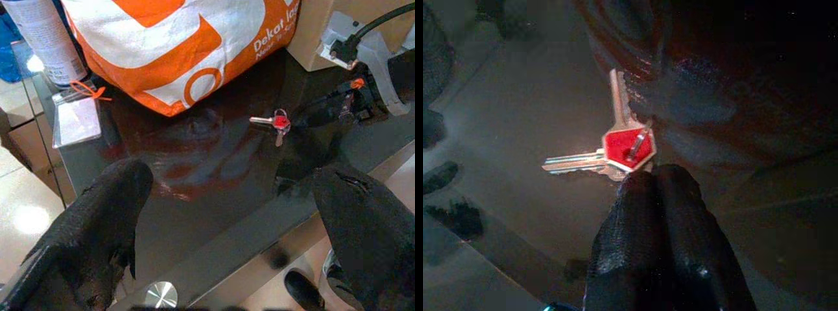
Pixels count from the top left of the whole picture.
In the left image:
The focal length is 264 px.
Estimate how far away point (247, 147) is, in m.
0.35
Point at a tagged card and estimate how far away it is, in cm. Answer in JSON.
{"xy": [76, 117], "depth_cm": 37.7}
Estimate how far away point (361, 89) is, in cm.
25.5
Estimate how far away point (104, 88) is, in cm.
41.1
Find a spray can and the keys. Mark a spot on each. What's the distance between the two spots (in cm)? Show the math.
Spray can: pixel (42, 39), depth ≈ 35.1 cm
Keys: pixel (278, 121), depth ≈ 35.0 cm
Offset across the image ≈ 33.5 cm
Depth offset = 35.1 − 35.0 = 0.1 cm
Total distance = √(offset across the image² + depth offset²) = √(33.5² + 0.1²) = 33.5 cm
